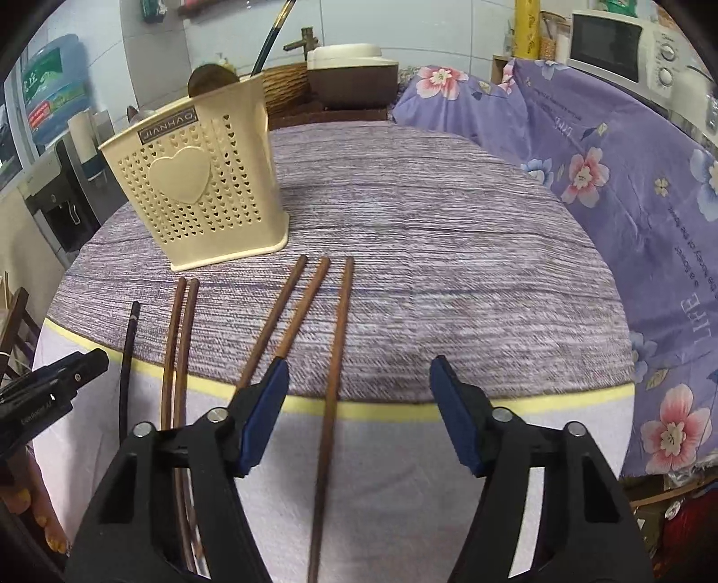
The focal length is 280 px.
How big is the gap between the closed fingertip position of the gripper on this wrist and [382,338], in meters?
0.056

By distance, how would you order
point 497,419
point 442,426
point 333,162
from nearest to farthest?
point 497,419 < point 442,426 < point 333,162

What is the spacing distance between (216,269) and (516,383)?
0.871ft

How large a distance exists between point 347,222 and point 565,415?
251mm

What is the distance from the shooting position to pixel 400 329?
0.613 ft

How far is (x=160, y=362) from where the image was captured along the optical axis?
0.177 m

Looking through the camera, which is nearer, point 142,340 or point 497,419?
point 497,419

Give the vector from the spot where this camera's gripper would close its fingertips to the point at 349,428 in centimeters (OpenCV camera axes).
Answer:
(-0.7, 4.4, 1.7)

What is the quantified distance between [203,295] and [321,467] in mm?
176

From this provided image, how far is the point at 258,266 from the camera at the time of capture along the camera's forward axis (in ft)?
0.776

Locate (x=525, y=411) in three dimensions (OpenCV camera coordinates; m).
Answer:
(0.103, 0.076, 0.136)

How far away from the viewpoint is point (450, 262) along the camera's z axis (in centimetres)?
22.4

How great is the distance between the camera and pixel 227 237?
0.747 feet

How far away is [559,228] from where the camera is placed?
0.247 m

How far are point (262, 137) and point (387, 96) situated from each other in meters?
0.580

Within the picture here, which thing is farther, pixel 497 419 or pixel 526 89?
pixel 526 89

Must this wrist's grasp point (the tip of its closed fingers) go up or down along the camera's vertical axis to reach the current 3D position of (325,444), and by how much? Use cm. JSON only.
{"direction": "down", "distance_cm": 5.3}

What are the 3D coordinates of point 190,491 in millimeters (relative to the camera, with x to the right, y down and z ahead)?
(-107, 128, 114)

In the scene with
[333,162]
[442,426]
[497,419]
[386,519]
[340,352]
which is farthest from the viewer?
[333,162]

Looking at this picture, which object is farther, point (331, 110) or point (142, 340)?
point (331, 110)

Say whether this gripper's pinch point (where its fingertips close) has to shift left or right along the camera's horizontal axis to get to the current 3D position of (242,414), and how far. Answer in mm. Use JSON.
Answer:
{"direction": "left", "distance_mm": 37}

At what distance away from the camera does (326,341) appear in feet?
0.608

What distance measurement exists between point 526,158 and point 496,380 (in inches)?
31.91

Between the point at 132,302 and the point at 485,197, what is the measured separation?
41.3cm

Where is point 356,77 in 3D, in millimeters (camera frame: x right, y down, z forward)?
(-7, -509, 518)

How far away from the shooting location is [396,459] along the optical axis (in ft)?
0.430

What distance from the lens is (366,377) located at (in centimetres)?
16.7
